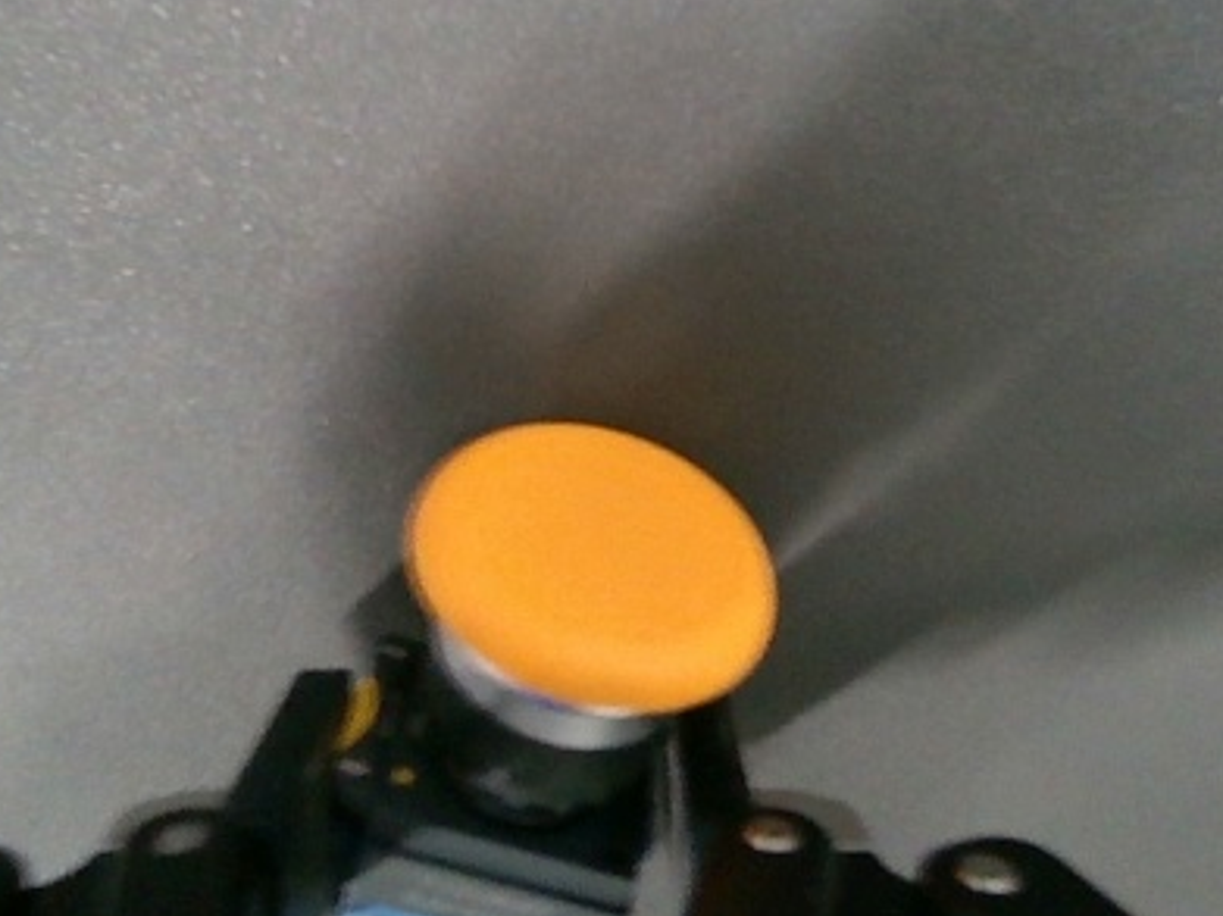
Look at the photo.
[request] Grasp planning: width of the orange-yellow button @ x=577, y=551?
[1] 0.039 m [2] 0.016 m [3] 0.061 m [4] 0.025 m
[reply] 1
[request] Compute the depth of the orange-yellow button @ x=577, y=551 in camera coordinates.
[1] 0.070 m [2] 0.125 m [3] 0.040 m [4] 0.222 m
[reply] 2
